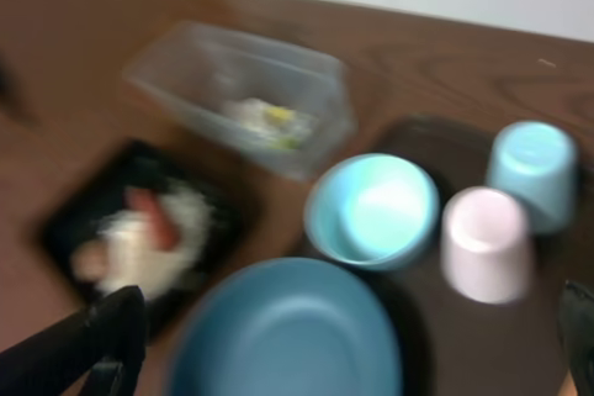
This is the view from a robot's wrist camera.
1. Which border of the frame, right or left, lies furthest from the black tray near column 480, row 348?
Left
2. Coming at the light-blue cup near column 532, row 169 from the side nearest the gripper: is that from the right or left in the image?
Left
